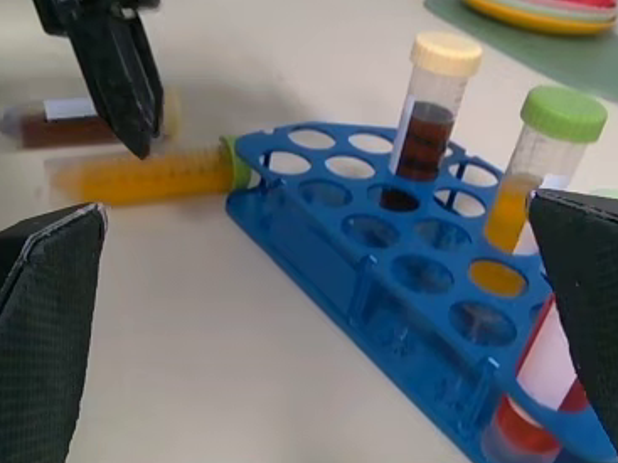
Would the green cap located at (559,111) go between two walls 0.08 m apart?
yes

